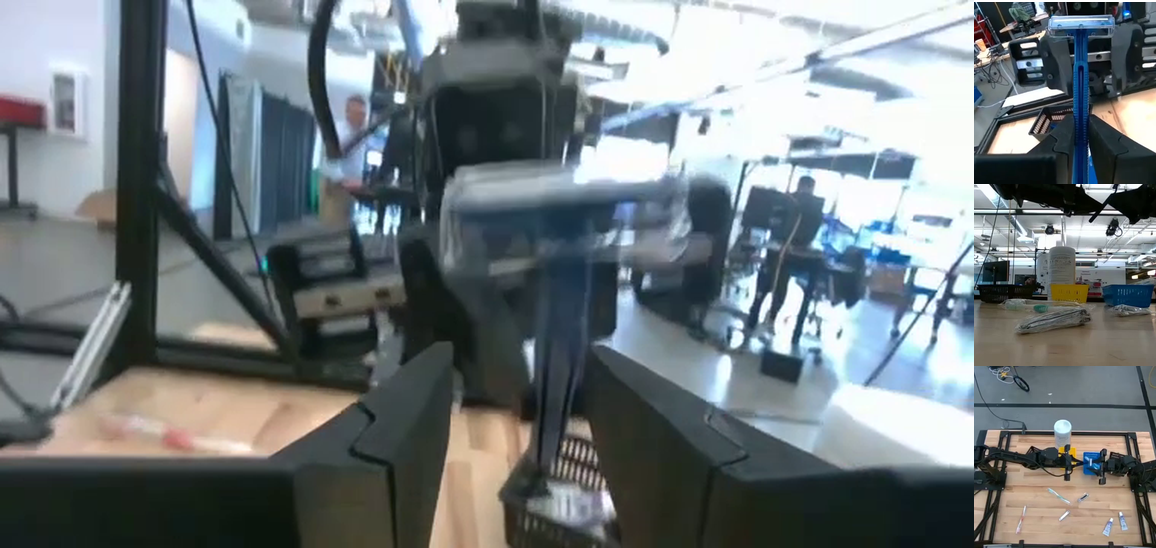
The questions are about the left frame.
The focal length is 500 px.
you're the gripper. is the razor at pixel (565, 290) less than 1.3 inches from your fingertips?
yes
